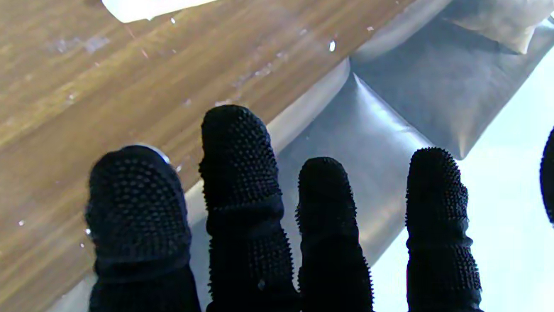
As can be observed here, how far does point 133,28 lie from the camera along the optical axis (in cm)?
19.0

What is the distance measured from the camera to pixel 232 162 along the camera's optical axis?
0.079 metres

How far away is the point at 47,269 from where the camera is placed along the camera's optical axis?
0.315 m

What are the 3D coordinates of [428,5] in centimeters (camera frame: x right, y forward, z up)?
(23.7, 59.6, 23.4)

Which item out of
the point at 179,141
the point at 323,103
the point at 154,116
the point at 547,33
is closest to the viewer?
the point at 154,116

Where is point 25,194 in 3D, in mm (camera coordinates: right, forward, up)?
(-133, 224, -21)

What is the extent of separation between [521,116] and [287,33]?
1.561ft

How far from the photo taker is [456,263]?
3.97 inches

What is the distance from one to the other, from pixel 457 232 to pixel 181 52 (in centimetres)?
18.3

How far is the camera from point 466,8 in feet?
2.029

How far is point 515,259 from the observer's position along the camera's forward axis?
1.702 feet

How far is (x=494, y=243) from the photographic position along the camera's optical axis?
526mm

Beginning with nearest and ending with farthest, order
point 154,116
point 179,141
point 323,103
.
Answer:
point 154,116 < point 179,141 < point 323,103

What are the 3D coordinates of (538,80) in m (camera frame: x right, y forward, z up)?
(0.455, 0.634, 0.132)

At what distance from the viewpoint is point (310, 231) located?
11.0cm

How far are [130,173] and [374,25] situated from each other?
498mm

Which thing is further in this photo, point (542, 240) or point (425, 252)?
point (542, 240)

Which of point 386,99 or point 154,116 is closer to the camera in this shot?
point 154,116

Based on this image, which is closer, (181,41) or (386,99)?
(181,41)

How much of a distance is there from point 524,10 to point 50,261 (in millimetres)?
776

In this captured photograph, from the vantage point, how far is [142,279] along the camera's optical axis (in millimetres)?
76

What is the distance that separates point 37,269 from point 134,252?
0.281 meters

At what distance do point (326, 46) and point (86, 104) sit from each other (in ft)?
0.920
